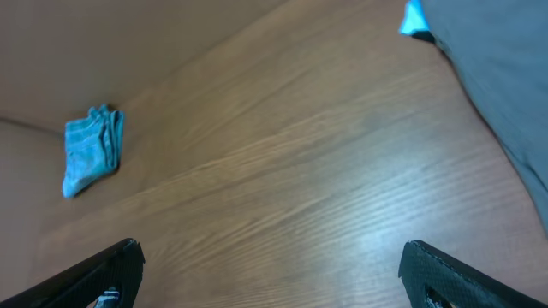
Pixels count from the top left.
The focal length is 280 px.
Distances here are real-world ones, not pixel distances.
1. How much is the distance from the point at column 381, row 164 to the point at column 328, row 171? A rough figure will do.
0.09 m
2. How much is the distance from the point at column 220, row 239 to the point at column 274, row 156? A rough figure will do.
0.20 m
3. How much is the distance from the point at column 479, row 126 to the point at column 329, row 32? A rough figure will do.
0.35 m
